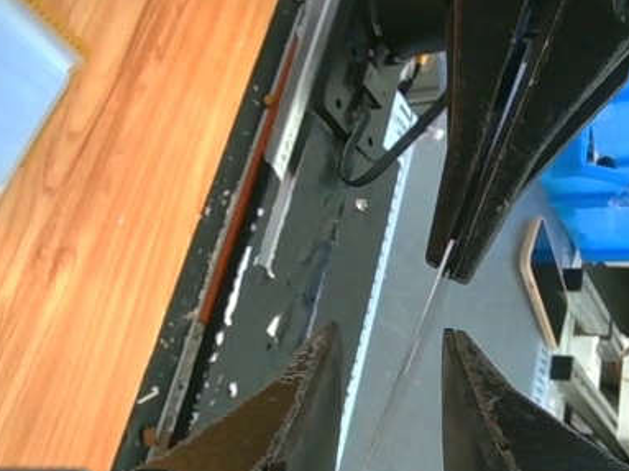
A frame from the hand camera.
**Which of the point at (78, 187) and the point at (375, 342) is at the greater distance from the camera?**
point at (375, 342)

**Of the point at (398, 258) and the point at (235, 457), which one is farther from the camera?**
point at (398, 258)

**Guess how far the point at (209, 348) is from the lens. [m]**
0.353

